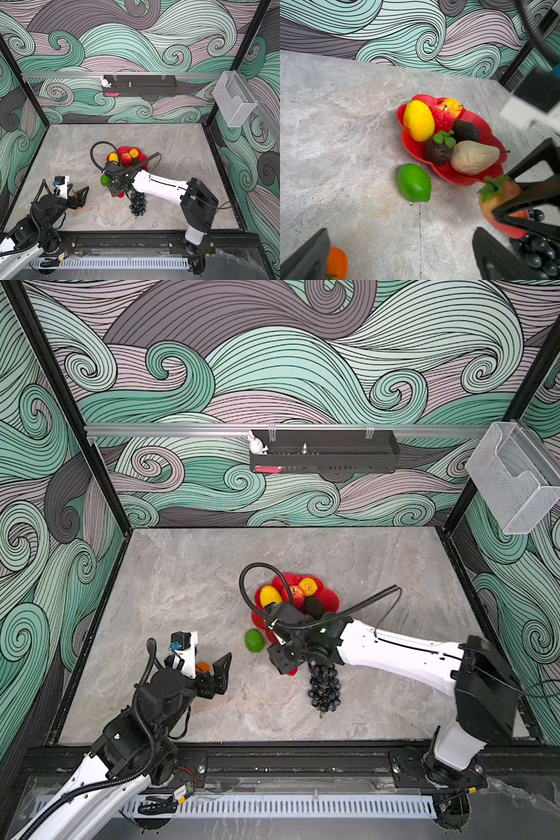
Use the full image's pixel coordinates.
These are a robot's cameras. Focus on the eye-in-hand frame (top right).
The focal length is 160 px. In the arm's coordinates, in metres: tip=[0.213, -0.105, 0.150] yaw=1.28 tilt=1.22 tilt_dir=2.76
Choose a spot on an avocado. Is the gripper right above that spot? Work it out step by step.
Avocado: at (466, 132)
Going straight down, the gripper lands at: (369, 268)
Offset right in the image ≈ 0.183 m
Offset up in the image ≈ 0.233 m
Image right, in the arm's axes = (cos(yaw), sin(yaw)) = (cos(1.28), sin(1.28)) = (0.287, 0.958)
Image up, in the arm's axes = (-sin(yaw), cos(yaw)) = (-0.958, 0.287)
Move = offset right × image right + offset up × image up = 0.183 × (0.287, 0.958) + 0.233 × (-0.958, 0.287) = (-0.171, 0.242) m
Target = tip + move = (0.213, -0.105) + (-0.171, 0.242) = (0.042, 0.137) m
Length of the move = √((-0.171)² + 0.242²) = 0.296 m
Lined up (within 0.02 m)? 0.296 ≥ 0.02, so no
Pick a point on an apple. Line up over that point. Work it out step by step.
Apple: at (442, 118)
Going straight down, the gripper lands at: (369, 268)
Offset right in the image ≈ 0.120 m
Offset up in the image ≈ 0.246 m
Image right, in the arm's axes = (cos(yaw), sin(yaw)) = (cos(1.28), sin(1.28)) = (0.287, 0.958)
Image up, in the arm's axes = (-sin(yaw), cos(yaw)) = (-0.958, 0.287)
Move = offset right × image right + offset up × image up = 0.120 × (0.287, 0.958) + 0.246 × (-0.958, 0.287) = (-0.201, 0.186) m
Target = tip + move = (0.213, -0.105) + (-0.201, 0.186) = (0.012, 0.081) m
Length of the move = √((-0.201)² + 0.186²) = 0.274 m
Lined up before moving (within 0.02 m)? 0.274 ≥ 0.02, so no
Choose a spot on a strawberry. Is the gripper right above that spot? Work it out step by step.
Strawberry: at (495, 201)
Going straight down, the gripper lands at: (369, 268)
Offset right in the image ≈ 0.126 m
Offset up in the image ≈ 0.050 m
Image right, in the arm's axes = (cos(yaw), sin(yaw)) = (cos(1.28), sin(1.28)) = (0.287, 0.958)
Image up, in the arm's axes = (-sin(yaw), cos(yaw)) = (-0.958, 0.287)
Move = offset right × image right + offset up × image up = 0.126 × (0.287, 0.958) + 0.050 × (-0.958, 0.287) = (-0.012, 0.135) m
Target = tip + move = (0.213, -0.105) + (-0.012, 0.135) = (0.201, 0.030) m
Length of the move = √((-0.012)² + 0.135²) = 0.136 m
Lined up (within 0.02 m)? 0.136 ≥ 0.02, so no
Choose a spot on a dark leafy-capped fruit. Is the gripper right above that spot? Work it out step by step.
Dark leafy-capped fruit: at (437, 153)
Going straight down, the gripper lands at: (369, 268)
Offset right in the image ≈ 0.101 m
Offset up in the image ≈ 0.164 m
Image right, in the arm's axes = (cos(yaw), sin(yaw)) = (cos(1.28), sin(1.28)) = (0.287, 0.958)
Image up, in the arm's axes = (-sin(yaw), cos(yaw)) = (-0.958, 0.287)
Move = offset right × image right + offset up × image up = 0.101 × (0.287, 0.958) + 0.164 × (-0.958, 0.287) = (-0.128, 0.144) m
Target = tip + move = (0.213, -0.105) + (-0.128, 0.144) = (0.085, 0.039) m
Length of the move = √((-0.128)² + 0.144²) = 0.193 m
Lined up (within 0.02 m)? 0.193 ≥ 0.02, so no
